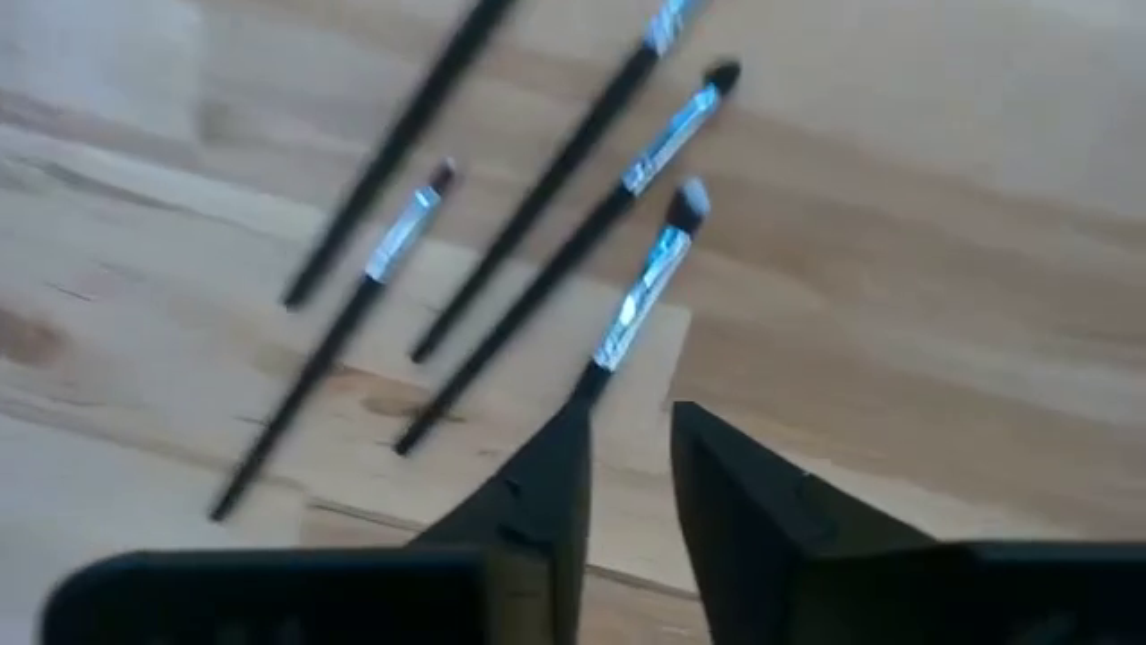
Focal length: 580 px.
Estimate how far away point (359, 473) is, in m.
0.181
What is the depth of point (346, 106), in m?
0.150
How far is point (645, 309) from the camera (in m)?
0.156
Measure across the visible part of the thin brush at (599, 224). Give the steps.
Physical span ≈ 14.1 cm
Edges: (405, 454), (736, 62)
Span in pixels = √((736 - 405)² + (454 - 62)²) = 513 px
